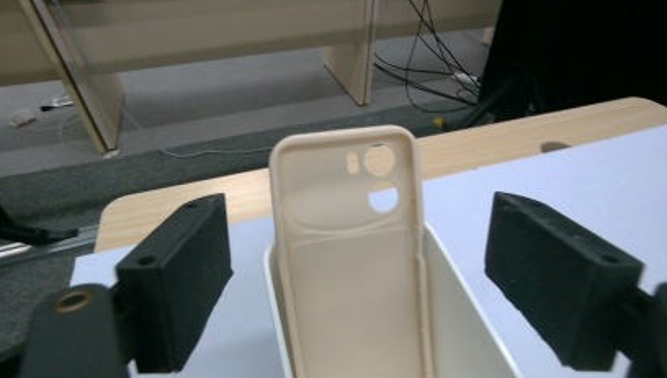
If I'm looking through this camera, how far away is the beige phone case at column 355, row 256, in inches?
8.1 inches.
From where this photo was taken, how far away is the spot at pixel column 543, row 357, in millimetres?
250 millimetres.
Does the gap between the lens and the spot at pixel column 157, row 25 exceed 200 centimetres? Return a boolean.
False
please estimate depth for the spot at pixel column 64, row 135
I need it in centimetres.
163.4 centimetres.
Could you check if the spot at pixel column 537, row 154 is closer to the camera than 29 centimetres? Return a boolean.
False
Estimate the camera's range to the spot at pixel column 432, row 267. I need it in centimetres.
20.3 centimetres.
